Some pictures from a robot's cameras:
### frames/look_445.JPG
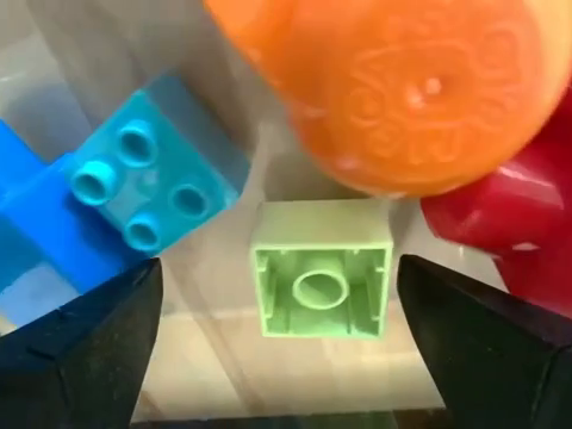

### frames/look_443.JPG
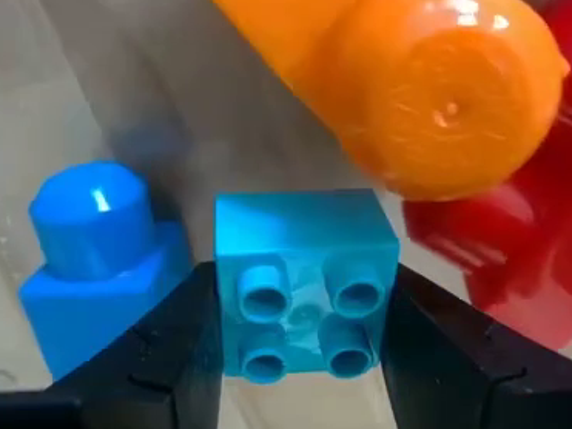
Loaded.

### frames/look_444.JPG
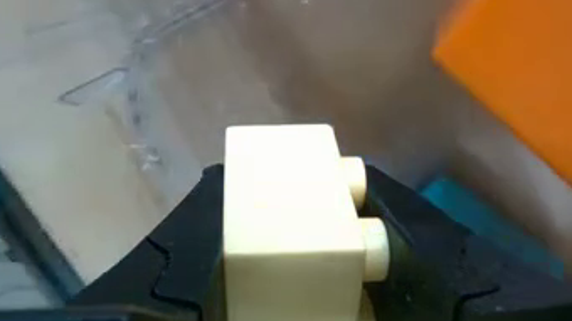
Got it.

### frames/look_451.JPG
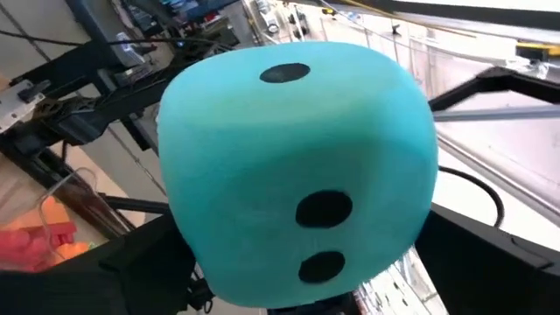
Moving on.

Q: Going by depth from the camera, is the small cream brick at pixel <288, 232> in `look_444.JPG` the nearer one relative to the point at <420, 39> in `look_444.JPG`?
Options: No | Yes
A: Yes
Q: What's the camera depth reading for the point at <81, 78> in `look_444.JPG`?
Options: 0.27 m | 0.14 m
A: 0.14 m
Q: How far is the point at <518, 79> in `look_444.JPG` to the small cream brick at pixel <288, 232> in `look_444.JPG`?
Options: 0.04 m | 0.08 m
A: 0.04 m
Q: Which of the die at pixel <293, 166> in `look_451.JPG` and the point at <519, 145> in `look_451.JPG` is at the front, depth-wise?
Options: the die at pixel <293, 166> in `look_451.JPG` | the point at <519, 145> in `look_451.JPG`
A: the die at pixel <293, 166> in `look_451.JPG`
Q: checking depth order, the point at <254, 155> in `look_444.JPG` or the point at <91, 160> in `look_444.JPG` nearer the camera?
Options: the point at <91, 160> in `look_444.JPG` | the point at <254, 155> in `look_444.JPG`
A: the point at <254, 155> in `look_444.JPG`
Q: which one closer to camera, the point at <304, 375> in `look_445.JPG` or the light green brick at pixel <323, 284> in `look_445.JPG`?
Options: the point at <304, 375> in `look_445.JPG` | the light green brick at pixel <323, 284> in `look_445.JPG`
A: the light green brick at pixel <323, 284> in `look_445.JPG`
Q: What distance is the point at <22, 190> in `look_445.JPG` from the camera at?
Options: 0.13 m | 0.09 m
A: 0.09 m
